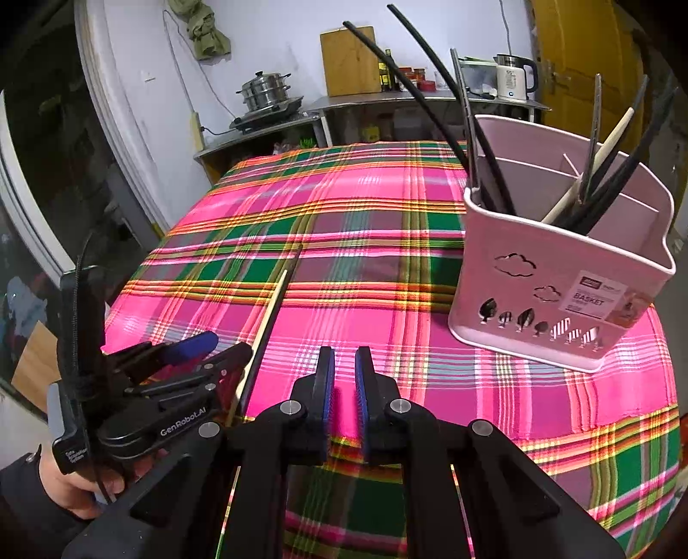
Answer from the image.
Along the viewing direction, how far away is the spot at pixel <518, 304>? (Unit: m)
0.136
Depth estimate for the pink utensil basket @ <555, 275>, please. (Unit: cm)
10.6
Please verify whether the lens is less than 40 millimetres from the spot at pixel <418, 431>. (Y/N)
N.
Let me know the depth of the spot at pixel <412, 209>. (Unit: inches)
11.9
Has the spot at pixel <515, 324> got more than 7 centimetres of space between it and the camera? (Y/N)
Y.
